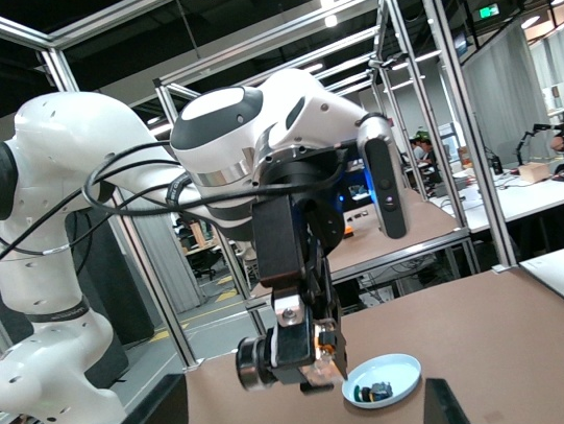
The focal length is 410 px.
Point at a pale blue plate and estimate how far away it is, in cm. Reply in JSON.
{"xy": [399, 370], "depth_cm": 92.4}
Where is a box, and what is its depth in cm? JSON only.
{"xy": [534, 171], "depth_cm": 251.6}
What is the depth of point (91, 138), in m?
0.52
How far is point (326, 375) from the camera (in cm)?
30.8
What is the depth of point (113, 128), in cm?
53.9
